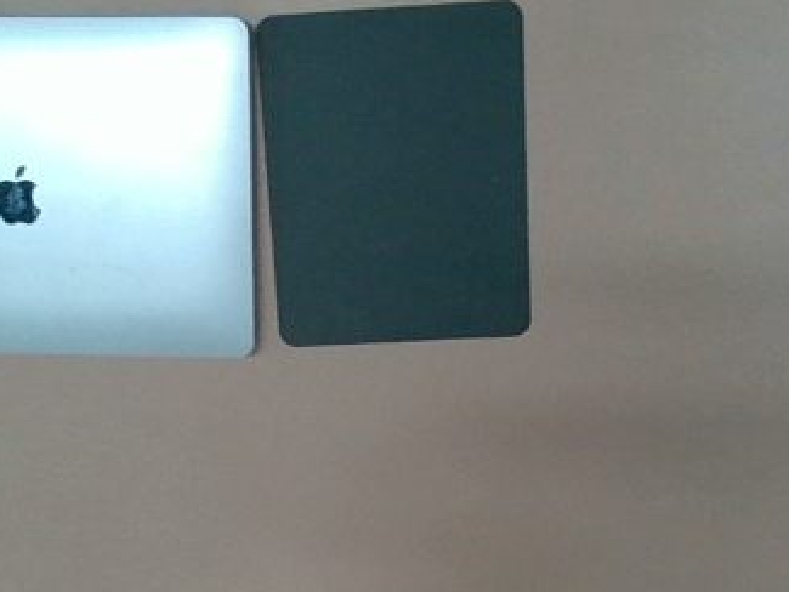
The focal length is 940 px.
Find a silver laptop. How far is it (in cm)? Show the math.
Location: (15, 185)
Edges: (10, 18), (10, 350)
Span in pixels = 350 - 18 = 332 px
Actual span ≈ 21.0 cm
Distance = focal length × actual span / span in pixels = 940 × 21.0 / 332 = 59.5 cm
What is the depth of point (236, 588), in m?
0.658
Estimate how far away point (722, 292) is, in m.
0.605
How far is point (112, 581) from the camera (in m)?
0.660
